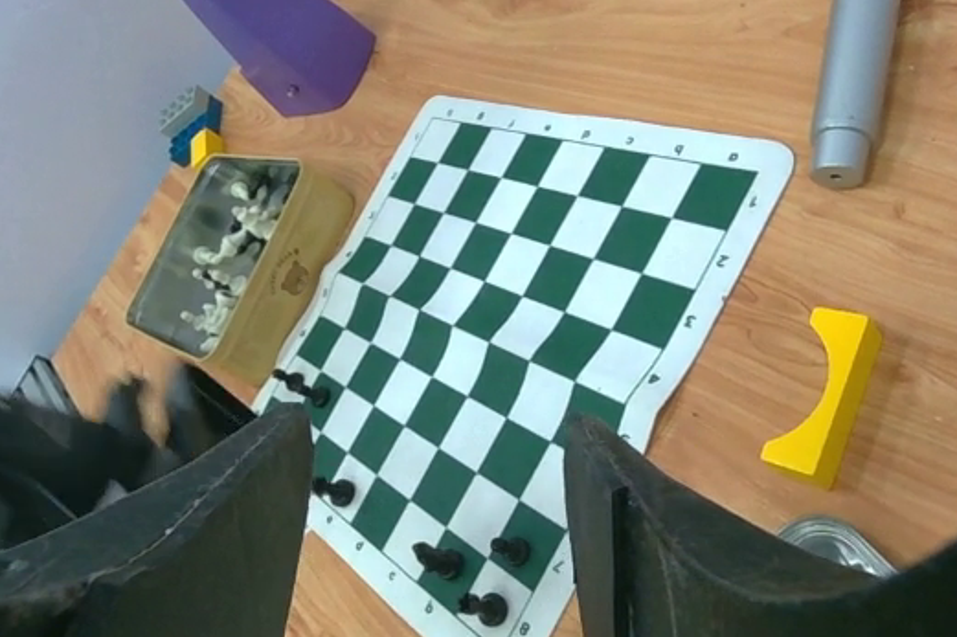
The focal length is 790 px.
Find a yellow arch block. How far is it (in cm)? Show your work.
Location: (807, 452)
Opposite edges: (795, 474), (851, 313)
Apparent size = sqrt((851 - 795)^2 + (474 - 313)^2) = 170 px
True size ≈ 7.6 cm
Distance from the camera = focal length * true size / apparent size = 790 * 7.6 / 170 = 35.3 cm
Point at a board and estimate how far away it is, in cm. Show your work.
Location: (529, 278)
Opposite edges: (369, 583), (610, 120)
Apparent size = sqrt((610 - 369)^2 + (583 - 120)^2) = 522 px
True size ≈ 33.4 cm
Distance from the camera = focal length * true size / apparent size = 790 * 33.4 / 522 = 50.5 cm
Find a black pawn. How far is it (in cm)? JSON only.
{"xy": [487, 608], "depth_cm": 41.7}
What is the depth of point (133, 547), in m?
0.080
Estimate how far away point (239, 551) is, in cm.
10.2
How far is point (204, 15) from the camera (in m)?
0.688
